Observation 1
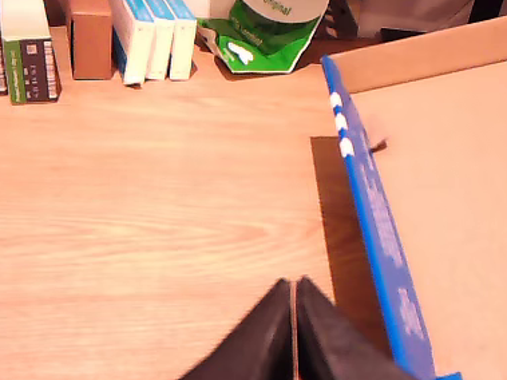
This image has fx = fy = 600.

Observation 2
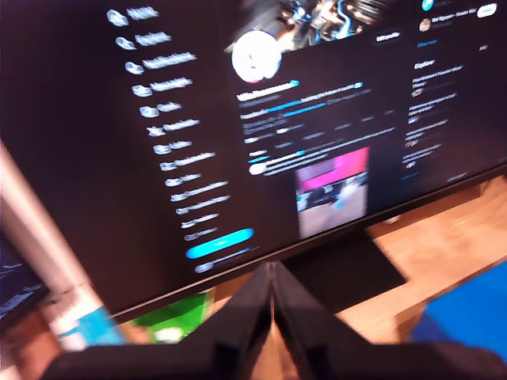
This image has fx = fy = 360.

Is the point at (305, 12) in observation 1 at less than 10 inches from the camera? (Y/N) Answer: N
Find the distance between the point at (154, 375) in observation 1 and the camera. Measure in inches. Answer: ~10.3 inches
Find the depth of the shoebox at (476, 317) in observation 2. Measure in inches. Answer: ~13.5 inches
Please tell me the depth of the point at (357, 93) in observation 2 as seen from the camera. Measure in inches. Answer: ~13.0 inches
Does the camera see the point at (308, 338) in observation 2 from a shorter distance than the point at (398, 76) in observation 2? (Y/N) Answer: Y
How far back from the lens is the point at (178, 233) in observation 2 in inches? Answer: ~13.2 inches
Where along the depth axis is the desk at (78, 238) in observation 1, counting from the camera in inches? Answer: ~12.9 inches
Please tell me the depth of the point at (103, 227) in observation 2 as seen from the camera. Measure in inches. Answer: ~11.9 inches
